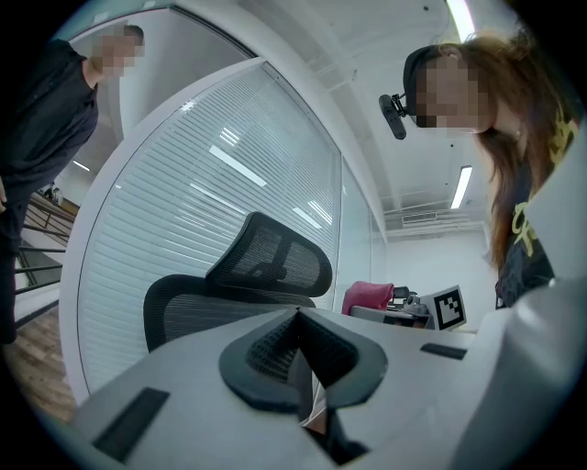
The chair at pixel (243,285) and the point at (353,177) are 171.0cm apart.
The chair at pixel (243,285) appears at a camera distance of 27.8cm.
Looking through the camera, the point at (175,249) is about 29.1cm away.
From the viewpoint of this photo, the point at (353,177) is 153.9cm away.
